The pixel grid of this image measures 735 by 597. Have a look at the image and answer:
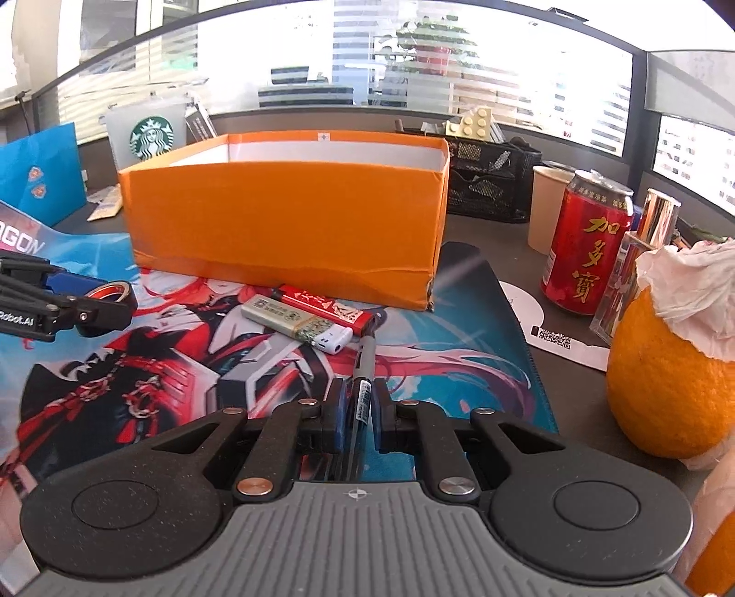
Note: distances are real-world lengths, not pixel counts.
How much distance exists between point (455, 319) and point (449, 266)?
8.3cm

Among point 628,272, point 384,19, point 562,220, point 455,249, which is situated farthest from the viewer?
point 384,19

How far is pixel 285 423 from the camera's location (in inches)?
3.27

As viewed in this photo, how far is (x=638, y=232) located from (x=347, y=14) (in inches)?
20.23

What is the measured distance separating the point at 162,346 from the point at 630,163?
0.704 meters

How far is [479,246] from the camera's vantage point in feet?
1.189

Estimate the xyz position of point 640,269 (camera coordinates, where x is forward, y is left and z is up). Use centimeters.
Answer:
(16.1, -18.2, 2.3)

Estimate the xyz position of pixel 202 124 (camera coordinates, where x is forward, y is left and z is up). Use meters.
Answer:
(0.453, 0.241, 0.287)

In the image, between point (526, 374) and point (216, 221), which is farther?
point (216, 221)

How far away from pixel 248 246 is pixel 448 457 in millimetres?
226

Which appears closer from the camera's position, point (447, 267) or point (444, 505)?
point (444, 505)

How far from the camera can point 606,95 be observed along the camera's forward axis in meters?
0.372

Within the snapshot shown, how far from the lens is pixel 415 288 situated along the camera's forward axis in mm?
240

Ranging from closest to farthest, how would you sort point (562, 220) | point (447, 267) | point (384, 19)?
point (562, 220), point (447, 267), point (384, 19)

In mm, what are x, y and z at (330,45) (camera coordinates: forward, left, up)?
(438, 39, 422)

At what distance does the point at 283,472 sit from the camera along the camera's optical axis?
0.199 ft

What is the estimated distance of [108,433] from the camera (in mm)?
149

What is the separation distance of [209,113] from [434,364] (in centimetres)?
61.0

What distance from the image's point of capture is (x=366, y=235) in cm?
22.7

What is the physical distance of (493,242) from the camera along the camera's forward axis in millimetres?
376

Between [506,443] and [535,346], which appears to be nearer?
[506,443]

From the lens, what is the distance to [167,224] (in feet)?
0.855

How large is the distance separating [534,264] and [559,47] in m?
0.391
